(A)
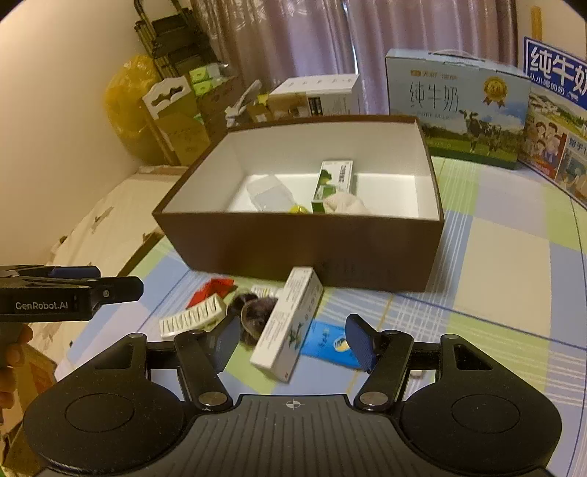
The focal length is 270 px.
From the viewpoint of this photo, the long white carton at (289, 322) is 10.7 inches away.
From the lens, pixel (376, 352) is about 3.6 inches away.
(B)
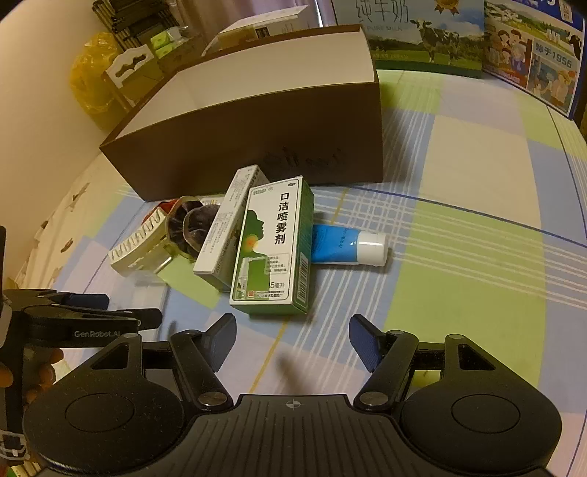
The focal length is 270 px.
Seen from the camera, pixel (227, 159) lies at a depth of 11.0 inches.
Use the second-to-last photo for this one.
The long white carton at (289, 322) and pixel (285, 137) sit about 13.1 inches from each other.
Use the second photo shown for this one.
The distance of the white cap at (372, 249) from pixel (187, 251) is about 7.2 inches.
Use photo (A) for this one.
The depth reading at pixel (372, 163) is 17.9 inches.
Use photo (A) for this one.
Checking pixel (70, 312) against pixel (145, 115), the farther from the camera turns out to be pixel (145, 115).
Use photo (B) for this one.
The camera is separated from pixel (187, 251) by 10.8 inches.
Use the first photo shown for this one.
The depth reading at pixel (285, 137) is 18.1 inches.
